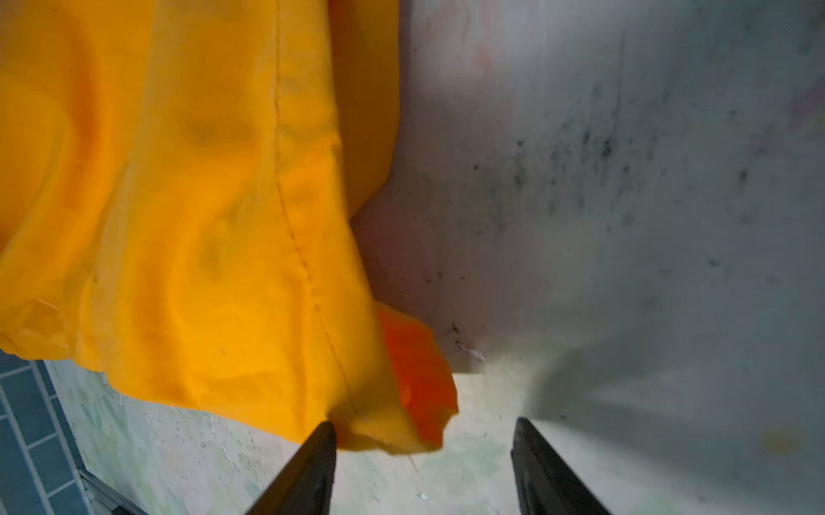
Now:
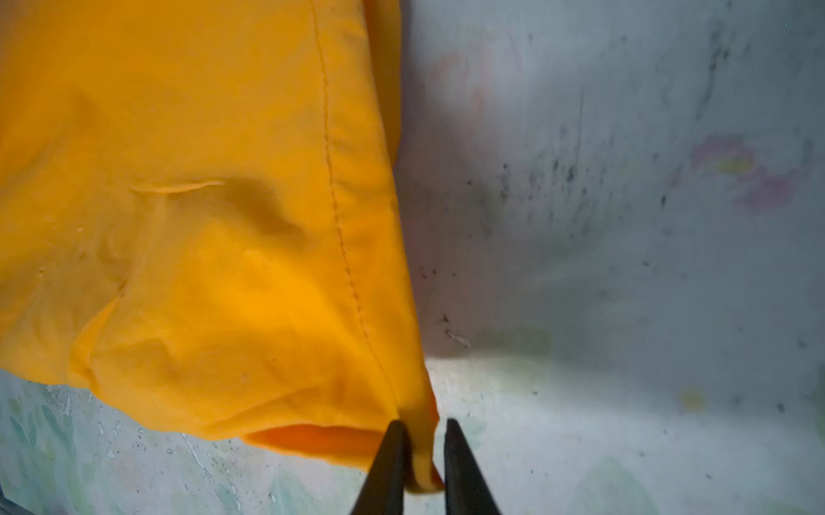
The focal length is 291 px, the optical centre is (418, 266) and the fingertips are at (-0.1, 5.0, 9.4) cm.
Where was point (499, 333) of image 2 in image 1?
[518, 346]
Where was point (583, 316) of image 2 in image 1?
[623, 327]
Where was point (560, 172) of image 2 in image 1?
[592, 146]
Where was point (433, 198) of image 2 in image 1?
[434, 188]
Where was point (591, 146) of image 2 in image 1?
[635, 108]
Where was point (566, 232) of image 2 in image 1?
[601, 223]
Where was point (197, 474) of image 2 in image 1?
[227, 468]
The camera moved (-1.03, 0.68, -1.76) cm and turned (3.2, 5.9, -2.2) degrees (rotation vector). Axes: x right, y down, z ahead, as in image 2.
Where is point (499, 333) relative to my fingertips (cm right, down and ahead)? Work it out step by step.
Same point in image 1: (518, 346)
Lens distortion: small
Without the rotation = (518, 346) rotated by (-3.2, -5.9, 2.2) degrees = (484, 364)
Shift in y = 364 - 333 = 31 px
Pixels from centre = 364 - 266 = 98 px
Depth = (focal length × move down - pixels from centre × move ahead) / shift = (291 × 0.68 - 98 × (-1.76)) / 31 = (197.88 - (-172.48)) / 31 = 370.36 / 31 = 11.9 cm
Right of the camera ≈ 3.3 cm
Down from the camera ≈ 2.5 cm
From the fingertips = (right, down, depth) - fingertips = (3.3, 2.5, 11.9) - (-0.1, 5.0, 9.4) = (3.4, -2.5, 2.5) cm
Between the fingers? no
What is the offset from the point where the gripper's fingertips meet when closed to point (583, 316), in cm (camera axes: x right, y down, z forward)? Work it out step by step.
Same point in image 1: (623, 327)
Lens distortion: small
Without the rotation = (623, 327) rotated by (-3.2, -5.9, 2.2) degrees = (581, 347)
Shift in y = 347 - 316 = 31 px
Pixels from centre = 347 - 266 = 81 px
Depth = (focal length × move down - pixels from centre × move ahead) / shift = (291 × 0.68 - 81 × (-1.76)) / 31 = (197.88 - (-142.56)) / 31 = 340.44 / 31 = 11.0 cm
Right of the camera = (x - centre x) × depth / focal length = (583 - 418) × 11.0 / 291 = 6.2 cm
Down from the camera = (y - centre y) × depth / focal length = (316 - 266) × 11.0 / 291 = 1.9 cm
From the fingertips = (right, down, depth) - fingertips = (6.2, 1.9, 11.0) - (-0.1, 5.0, 9.4) = (6.3, -3.1, 1.6) cm
Between the fingers? no
